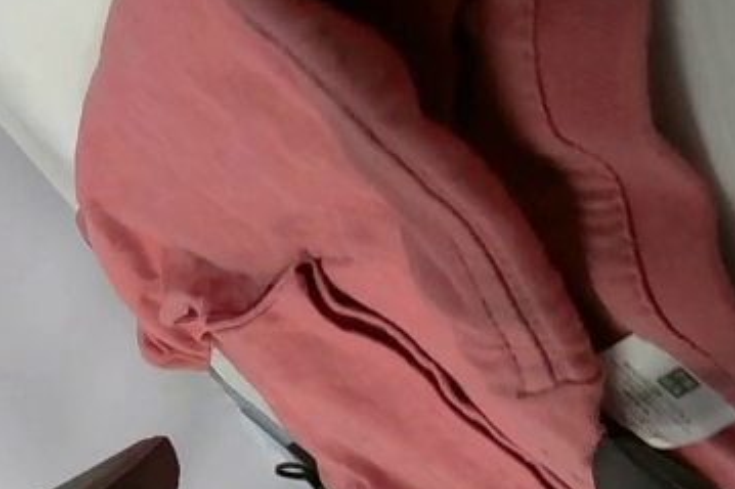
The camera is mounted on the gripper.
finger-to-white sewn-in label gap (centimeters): 5.1
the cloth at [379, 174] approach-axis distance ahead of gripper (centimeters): 1.9
